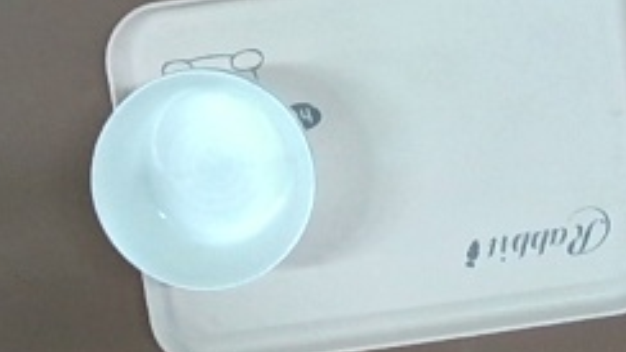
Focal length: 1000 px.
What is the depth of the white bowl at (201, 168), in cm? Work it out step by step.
Actual span ≈ 11.8 cm
Edge pixels: (93, 179), (314, 179)
Span in the image = 314 - 93 = 221 px
Depth = focal length * actual span / span in the image = 1000 * 11.8 / 221 = 53.4 cm
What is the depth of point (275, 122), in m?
0.55
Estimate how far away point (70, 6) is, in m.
0.58
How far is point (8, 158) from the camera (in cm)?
58.5
